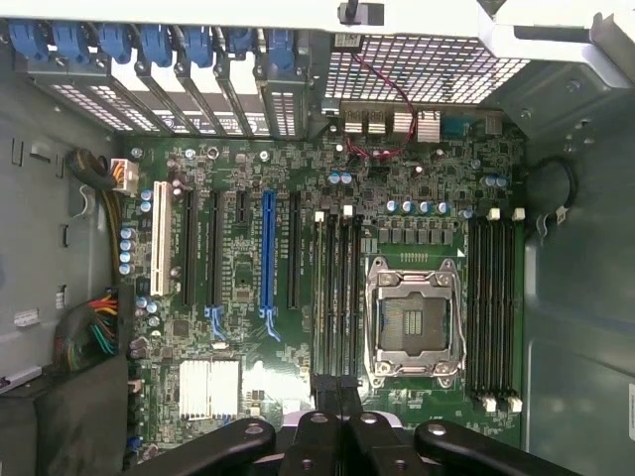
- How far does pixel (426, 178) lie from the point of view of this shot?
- approx. 0.318 metres
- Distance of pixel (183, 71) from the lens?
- approx. 0.204 metres
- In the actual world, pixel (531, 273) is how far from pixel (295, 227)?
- approx. 0.194 metres
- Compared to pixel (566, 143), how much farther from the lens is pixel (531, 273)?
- approx. 0.048 metres
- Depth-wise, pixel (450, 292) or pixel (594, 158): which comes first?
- pixel (594, 158)
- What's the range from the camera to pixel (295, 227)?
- approx. 0.307 metres
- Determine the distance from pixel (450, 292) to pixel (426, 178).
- approx. 0.093 metres
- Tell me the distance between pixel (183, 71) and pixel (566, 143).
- approx. 0.250 metres
